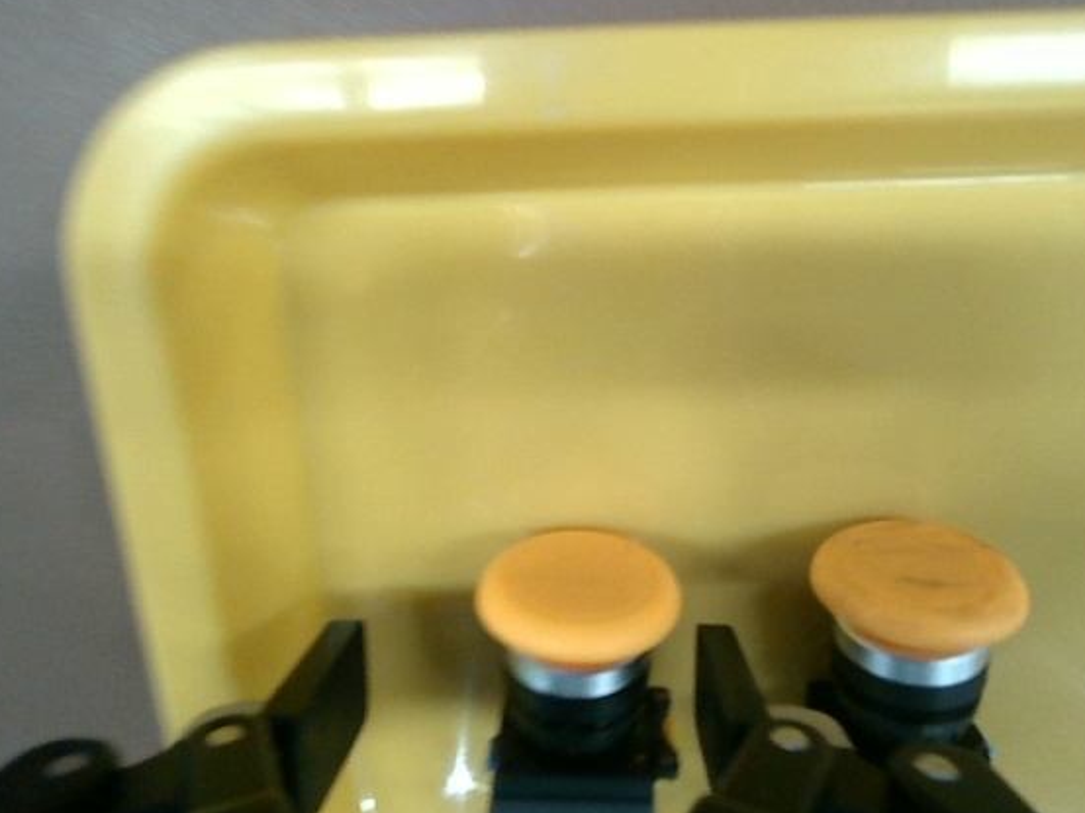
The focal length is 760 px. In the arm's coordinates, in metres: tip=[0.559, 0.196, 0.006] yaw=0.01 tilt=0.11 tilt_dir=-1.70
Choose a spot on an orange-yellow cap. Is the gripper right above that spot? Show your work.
Orange-yellow cap: pixel (578, 600)
Where the gripper would land: (536, 658)
Gap right in the image ≈ 0.010 m
Gap up in the image ≈ 0.022 m
Image right, in the arm's axes = (cos(yaw), sin(yaw)) = (cos(0.01), sin(0.01)) = (1.000, 0.010)
Image up, in the arm's axes = (-sin(yaw), cos(yaw)) = (-0.010, 1.000)
Move = gap right * image right + gap up * image up = 0.010 * (1.000, 0.010) + 0.022 * (-0.010, 1.000) = (0.010, 0.022) m
New position = tip + move = (0.559, 0.196) + (0.010, 0.022) = (0.569, 0.218) m
Length of the move = sqrt(0.010^2 + 0.022^2) = 0.024 m
Lined up (within 0.02 m)? 0.024 >= 0.02, so no
